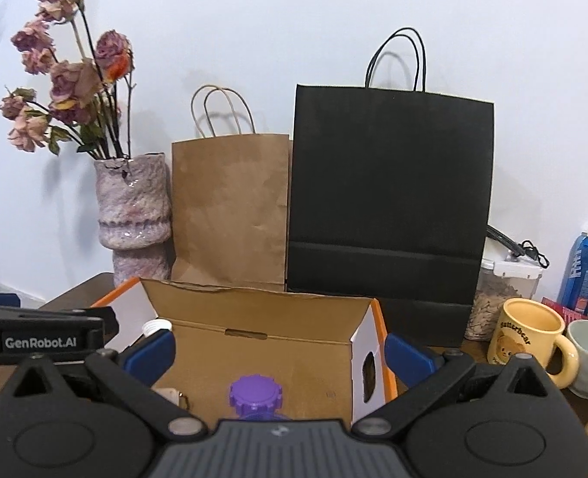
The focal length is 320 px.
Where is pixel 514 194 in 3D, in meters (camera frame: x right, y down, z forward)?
(0.368, -0.079, 0.440)

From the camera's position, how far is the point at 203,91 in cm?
50.2

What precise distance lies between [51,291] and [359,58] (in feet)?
3.18

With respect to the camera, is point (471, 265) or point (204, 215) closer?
point (471, 265)

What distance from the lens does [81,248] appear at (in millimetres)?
662

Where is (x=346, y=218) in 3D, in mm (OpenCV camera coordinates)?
(65, -26, 398)

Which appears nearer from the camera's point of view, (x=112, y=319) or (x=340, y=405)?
(x=112, y=319)

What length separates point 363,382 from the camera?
299 mm

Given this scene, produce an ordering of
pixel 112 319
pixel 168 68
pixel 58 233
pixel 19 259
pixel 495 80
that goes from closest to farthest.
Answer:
pixel 112 319 → pixel 495 80 → pixel 168 68 → pixel 58 233 → pixel 19 259

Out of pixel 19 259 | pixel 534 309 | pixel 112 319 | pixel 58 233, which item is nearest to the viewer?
pixel 112 319

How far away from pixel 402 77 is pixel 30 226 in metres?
0.98

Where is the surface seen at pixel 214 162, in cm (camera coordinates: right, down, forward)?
(-12.0, -11.9, 47.5)

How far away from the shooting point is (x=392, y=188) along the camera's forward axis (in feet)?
1.24

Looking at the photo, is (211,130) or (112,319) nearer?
(112,319)

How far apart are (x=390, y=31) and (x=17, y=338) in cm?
56.1

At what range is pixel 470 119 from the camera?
0.33 meters

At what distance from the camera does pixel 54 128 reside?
40.6 cm

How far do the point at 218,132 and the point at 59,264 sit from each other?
0.59 m

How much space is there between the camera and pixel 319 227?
1.337ft

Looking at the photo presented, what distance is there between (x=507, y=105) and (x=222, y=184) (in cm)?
48.0

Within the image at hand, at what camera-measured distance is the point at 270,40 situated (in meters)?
0.46

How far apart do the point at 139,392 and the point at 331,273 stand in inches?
14.32

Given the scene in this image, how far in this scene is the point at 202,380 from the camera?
12.97 inches
